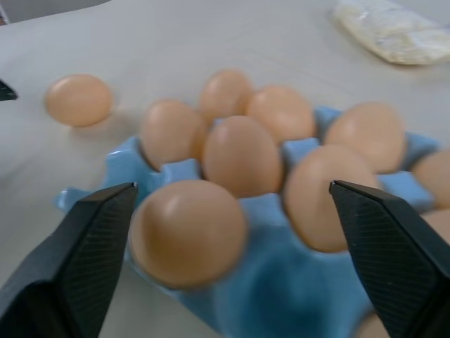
> Looking at this photo, what's the depth of the egg seen at (186, 233)?
3.5 inches
> Width of the egg seen at (186, 233) greater than 0.86 inches?
Yes
